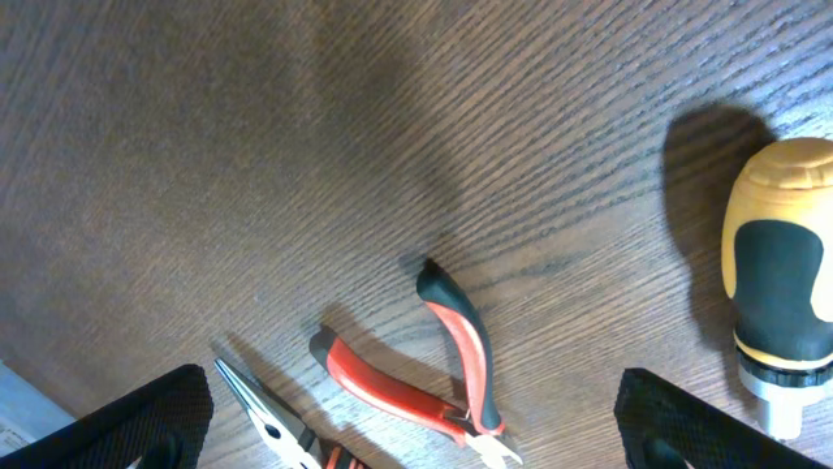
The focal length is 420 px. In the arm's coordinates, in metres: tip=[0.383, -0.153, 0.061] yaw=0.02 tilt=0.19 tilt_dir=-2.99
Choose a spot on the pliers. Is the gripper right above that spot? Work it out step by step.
Pliers: pixel (473, 427)
Where the gripper would land: (449, 246)
Gap right in the image ≈ 0.015 m
Gap up in the image ≈ -0.083 m
Image right, in the arm's axes = (cos(yaw), sin(yaw)) = (cos(0.02), sin(0.02)) = (1.000, 0.020)
Image up, in the arm's axes = (-sin(yaw), cos(yaw)) = (-0.020, 1.000)
Move = gap right * image right + gap up * image up = 0.015 * (1.000, 0.020) + (-0.083) * (-0.020, 1.000) = (0.017, -0.083) m
Target = tip + move = (0.383, -0.153) + (0.017, -0.083) = (0.400, -0.236) m
Length of the move = sqrt(0.017^2 + (-0.083)^2) = 0.085 m
Lined up (within 0.02 m)? 0.085 >= 0.02, so no
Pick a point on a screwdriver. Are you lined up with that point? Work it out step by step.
Screwdriver: pixel (776, 262)
Where the gripper would land: (449, 246)
Gap right in the image ≈ 0.088 m
Gap up in the image ≈ 0.018 m (measured parallel to the ground, though from here the point appears below the landing spot)
Image right, in the arm's axes = (cos(yaw), sin(yaw)) = (cos(0.02), sin(0.02)) = (1.000, 0.020)
Image up, in the arm's axes = (-sin(yaw), cos(yaw)) = (-0.020, 1.000)
Move = gap right * image right + gap up * image up = 0.088 * (1.000, 0.020) + 0.018 * (-0.020, 1.000) = (0.088, 0.020) m
Target = tip + move = (0.383, -0.153) + (0.088, 0.020) = (0.471, -0.133) m
Length of the move = sqrt(0.088^2 + 0.020^2) = 0.090 m
Lined up (within 0.02 m)? 0.090 >= 0.02, so no
